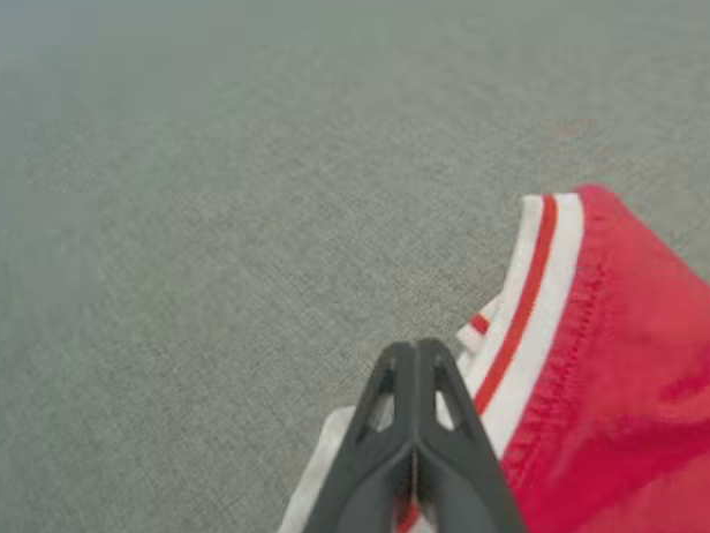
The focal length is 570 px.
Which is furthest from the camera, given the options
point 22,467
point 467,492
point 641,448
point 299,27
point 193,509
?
point 299,27

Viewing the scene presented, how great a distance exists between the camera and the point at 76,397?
19.9cm

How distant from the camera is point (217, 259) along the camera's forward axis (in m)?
0.219

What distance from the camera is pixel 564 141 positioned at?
21.9cm

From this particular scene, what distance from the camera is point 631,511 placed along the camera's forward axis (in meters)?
0.107

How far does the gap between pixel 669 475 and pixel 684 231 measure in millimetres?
97

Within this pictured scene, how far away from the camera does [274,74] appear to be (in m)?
0.305

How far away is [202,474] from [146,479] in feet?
0.063

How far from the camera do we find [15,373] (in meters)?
0.217

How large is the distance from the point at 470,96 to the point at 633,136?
7.2cm

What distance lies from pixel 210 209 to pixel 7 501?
127 millimetres

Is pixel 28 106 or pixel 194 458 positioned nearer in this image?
pixel 194 458

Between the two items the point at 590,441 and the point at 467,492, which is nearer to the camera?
the point at 467,492

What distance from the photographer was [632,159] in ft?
0.673

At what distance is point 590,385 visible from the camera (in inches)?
4.54

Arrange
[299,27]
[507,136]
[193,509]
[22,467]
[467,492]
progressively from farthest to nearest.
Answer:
[299,27] > [507,136] > [22,467] > [193,509] > [467,492]

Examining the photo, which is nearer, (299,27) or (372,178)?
(372,178)

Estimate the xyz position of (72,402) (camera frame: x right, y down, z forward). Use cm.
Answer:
(-9.8, 4.7, 19.9)

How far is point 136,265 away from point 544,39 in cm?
21.6

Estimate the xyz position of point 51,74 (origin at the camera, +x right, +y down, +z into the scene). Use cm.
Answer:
(-19.2, -12.1, 37.7)

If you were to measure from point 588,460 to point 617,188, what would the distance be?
0.386ft

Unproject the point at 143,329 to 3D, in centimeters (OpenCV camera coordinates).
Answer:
(-7.6, 2.3, 20.7)

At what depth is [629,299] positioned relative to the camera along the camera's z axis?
0.397 ft
